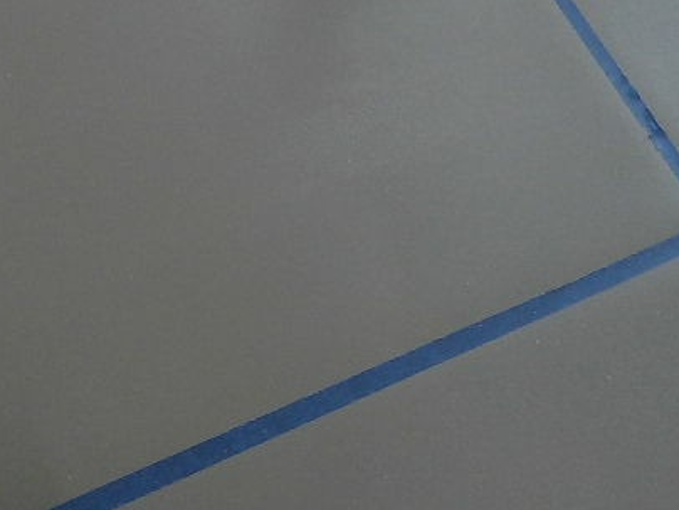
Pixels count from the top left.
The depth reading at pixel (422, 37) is 408 mm.
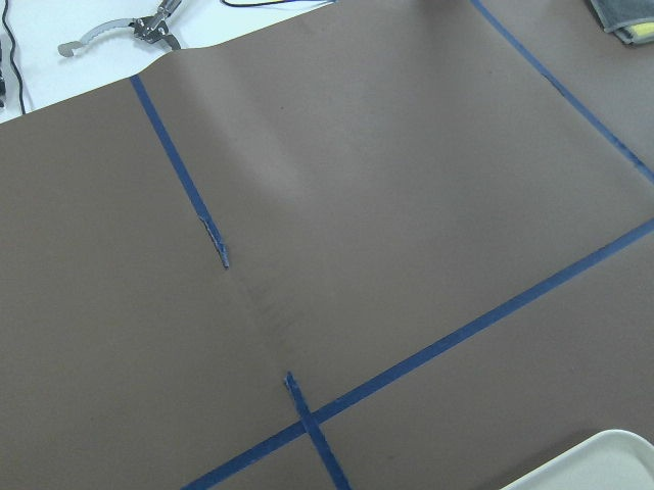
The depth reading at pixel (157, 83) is 507 mm.
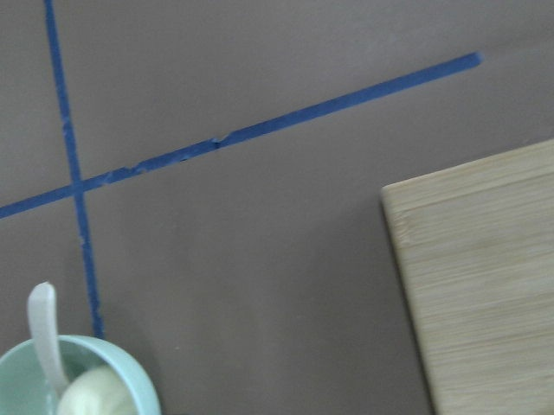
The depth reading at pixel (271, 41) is 314 mm.
